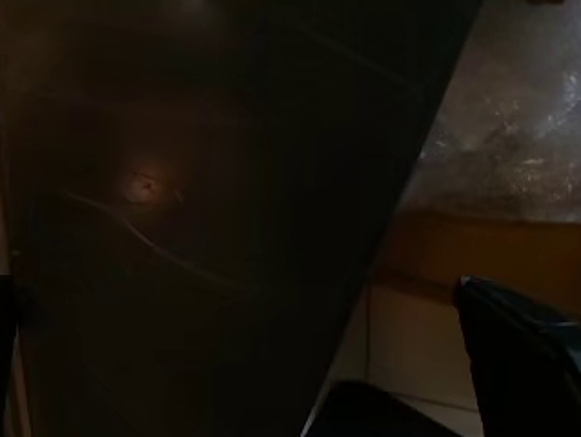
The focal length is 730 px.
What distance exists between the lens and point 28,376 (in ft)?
0.368

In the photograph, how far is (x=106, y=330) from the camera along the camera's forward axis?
4.16 inches

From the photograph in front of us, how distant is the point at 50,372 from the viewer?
0.111m

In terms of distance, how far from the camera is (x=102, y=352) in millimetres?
108

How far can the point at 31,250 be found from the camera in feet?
0.326

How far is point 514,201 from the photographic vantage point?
824 millimetres

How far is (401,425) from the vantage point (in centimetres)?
93.8

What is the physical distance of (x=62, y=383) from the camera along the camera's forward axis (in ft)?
0.369

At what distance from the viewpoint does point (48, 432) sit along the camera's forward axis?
0.121 metres
